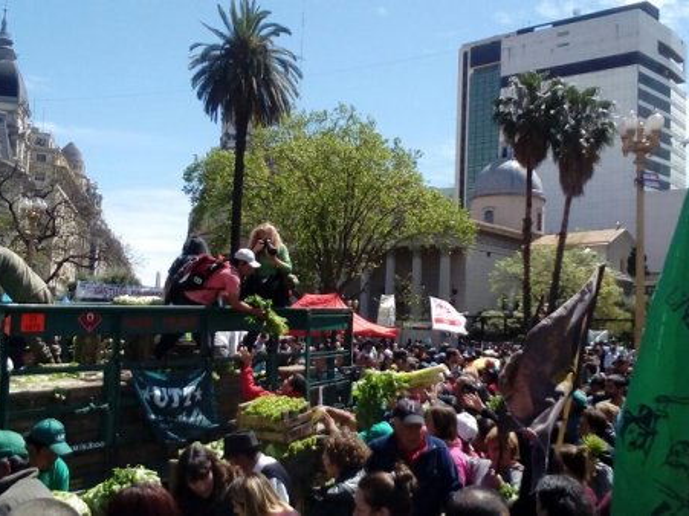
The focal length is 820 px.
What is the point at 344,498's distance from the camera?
15.0ft

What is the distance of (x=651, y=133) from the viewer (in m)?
13.9

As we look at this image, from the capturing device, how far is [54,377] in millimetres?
6327

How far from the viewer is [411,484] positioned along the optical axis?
4.63 meters

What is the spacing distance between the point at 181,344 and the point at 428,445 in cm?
338

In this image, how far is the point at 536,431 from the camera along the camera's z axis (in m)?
4.70

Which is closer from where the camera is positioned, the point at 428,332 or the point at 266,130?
the point at 266,130

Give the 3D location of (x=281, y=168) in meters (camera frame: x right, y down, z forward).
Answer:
(-2.82, -4.05, 37.12)

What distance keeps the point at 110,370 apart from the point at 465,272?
59006 millimetres

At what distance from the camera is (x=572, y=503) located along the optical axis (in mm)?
3471

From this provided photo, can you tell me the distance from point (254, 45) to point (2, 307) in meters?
27.5

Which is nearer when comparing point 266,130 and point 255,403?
point 255,403

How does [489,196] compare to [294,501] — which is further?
[489,196]

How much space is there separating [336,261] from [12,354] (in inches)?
1231

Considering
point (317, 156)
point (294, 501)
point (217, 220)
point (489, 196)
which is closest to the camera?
point (294, 501)

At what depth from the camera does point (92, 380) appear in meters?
6.27

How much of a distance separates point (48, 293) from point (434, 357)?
1055 cm

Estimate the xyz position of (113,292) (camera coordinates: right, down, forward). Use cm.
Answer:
(-1131, 169, 4075)

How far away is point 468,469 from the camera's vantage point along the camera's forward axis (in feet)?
18.5

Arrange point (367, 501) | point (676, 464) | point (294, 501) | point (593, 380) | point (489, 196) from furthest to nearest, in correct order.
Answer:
point (489, 196) → point (593, 380) → point (294, 501) → point (367, 501) → point (676, 464)

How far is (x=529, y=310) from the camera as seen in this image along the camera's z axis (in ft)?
125

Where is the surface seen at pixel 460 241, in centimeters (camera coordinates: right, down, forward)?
(597, -83, 4164)

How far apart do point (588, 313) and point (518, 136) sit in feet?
102
